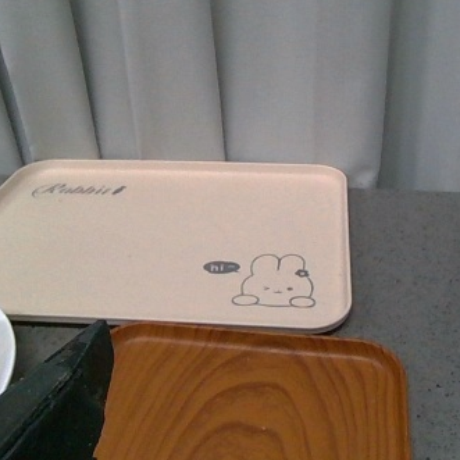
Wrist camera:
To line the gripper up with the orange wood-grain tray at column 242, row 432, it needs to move 0.034 m to the left.
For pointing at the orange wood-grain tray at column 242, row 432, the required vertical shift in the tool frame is down.
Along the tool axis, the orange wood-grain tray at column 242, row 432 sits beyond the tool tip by 0.154 m.
